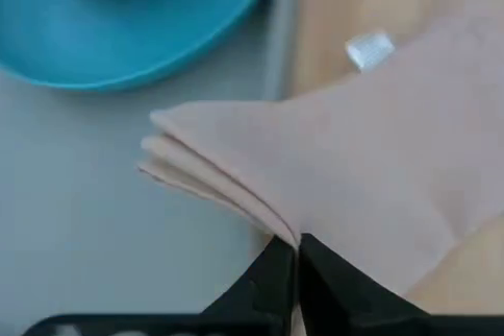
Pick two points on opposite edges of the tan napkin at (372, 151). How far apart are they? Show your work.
Actual span ≈ 12.1 cm
Opposite edges: (349, 79), (415, 282)
Span in the image = √((415 − 349)² + (282 − 79)²) = 213 px
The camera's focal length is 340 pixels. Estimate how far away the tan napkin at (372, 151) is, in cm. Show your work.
Distance from the camera = focal length × actual span ÷ span in the image = 340 × 12.1 ÷ 213 = 19.3 cm
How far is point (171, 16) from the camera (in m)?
0.25
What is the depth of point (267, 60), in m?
0.23
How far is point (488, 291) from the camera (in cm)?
18.0
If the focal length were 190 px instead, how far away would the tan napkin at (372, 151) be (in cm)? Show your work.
Distance from the camera = focal length × actual span ÷ span in the image = 190 × 12.1 ÷ 213 = 10.8 cm
